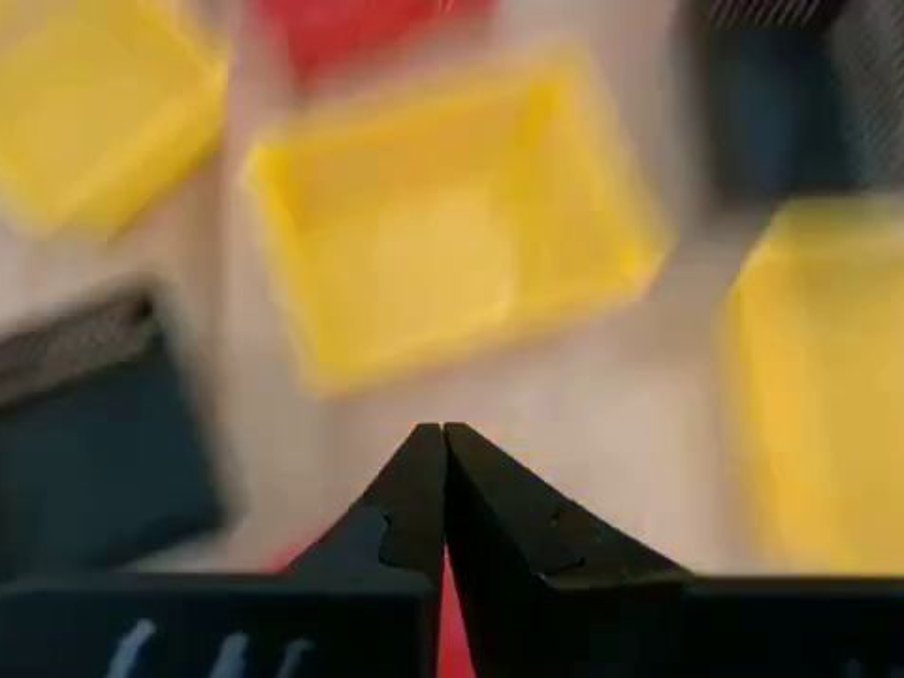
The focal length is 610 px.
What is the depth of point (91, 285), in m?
0.308
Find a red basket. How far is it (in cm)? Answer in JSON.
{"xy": [330, 29], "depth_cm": 30.1}
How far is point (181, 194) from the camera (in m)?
0.316
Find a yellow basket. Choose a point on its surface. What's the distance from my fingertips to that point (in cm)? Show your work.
Where the fingertips would meet: pixel (436, 447), depth ≈ 10.9 cm
Yellow basket: pixel (464, 232), depth ≈ 30.5 cm
Forward = object depth - fingertip depth = 30.5 - 10.9 = 19.6 cm
Right of the fingertips ≈ 3.3 cm
Down from the fingertips ≈ -7.4 cm
Straight-line distance = sqrt(forward^2 + right^2 + down^2) = sqrt(19.6^2 + 3.3^2 + (-7.4)^2) = 21.2 cm
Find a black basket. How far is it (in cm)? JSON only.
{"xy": [827, 123], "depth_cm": 30.8}
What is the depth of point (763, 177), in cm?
30.4
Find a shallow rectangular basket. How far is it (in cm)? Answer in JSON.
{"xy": [857, 290], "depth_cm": 28.8}
